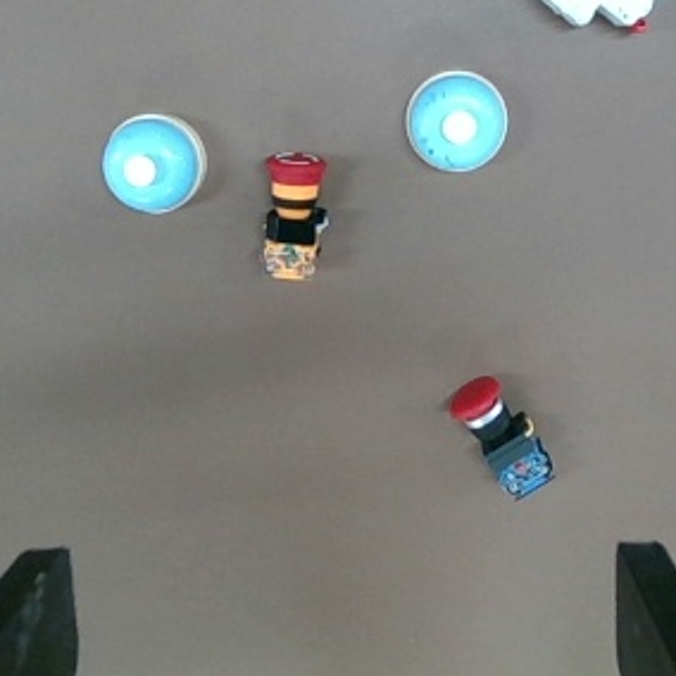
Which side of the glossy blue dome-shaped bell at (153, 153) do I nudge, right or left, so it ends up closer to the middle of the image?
Left.
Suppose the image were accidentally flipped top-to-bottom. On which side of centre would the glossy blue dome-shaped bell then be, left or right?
Left.
